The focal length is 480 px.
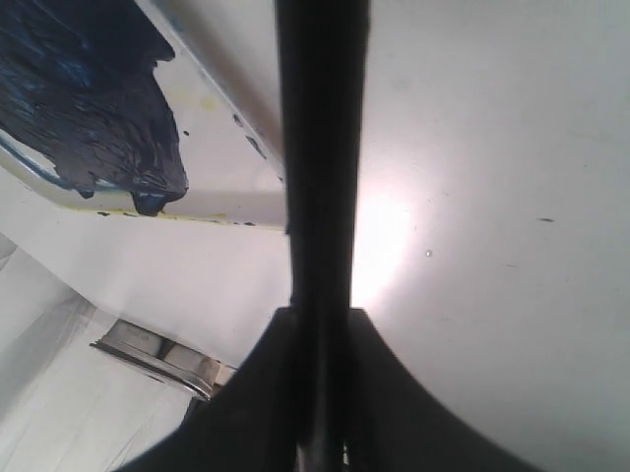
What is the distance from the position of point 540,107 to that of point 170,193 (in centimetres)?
20.8

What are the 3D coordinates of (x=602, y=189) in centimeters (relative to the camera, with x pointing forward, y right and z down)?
(14.8, 8.7, -0.7)

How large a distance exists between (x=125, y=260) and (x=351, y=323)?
0.441 m

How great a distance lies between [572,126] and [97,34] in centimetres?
16.4

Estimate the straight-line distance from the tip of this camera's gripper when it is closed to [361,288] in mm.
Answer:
176

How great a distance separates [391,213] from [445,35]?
9.4cm

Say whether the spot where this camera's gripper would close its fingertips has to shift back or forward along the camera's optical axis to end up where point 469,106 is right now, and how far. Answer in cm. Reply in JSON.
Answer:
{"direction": "forward", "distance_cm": 2.3}

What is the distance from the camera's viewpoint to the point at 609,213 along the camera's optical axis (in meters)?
0.156

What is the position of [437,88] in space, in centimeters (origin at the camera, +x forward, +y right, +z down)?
(14.1, 3.6, -3.7)

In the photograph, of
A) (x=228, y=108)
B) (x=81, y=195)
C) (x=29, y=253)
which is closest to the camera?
(x=228, y=108)

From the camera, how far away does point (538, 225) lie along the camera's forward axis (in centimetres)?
17.5

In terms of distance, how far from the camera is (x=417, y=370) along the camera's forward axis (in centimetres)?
38.6

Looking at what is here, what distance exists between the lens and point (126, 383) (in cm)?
125.4

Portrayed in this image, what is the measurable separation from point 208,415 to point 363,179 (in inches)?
5.43

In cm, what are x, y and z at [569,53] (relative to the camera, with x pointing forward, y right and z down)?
(11.6, 6.1, -3.8)

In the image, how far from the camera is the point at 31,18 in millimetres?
190

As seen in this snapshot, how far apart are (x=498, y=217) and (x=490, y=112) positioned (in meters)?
0.053

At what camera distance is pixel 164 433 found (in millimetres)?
1626

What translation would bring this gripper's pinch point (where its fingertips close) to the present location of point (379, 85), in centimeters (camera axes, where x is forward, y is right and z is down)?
(3.0, 1.8, -7.1)

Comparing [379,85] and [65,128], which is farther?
[65,128]

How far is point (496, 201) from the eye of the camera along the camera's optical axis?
0.173 metres

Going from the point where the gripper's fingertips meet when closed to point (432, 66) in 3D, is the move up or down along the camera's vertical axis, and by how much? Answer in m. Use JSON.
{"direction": "up", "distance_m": 0.073}

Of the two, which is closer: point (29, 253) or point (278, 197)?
point (278, 197)

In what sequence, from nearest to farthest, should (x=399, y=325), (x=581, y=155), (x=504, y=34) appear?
(x=504, y=34) < (x=581, y=155) < (x=399, y=325)

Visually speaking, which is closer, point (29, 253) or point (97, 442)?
point (29, 253)

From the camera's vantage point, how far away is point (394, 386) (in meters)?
0.077

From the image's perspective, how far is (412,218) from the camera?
205 millimetres
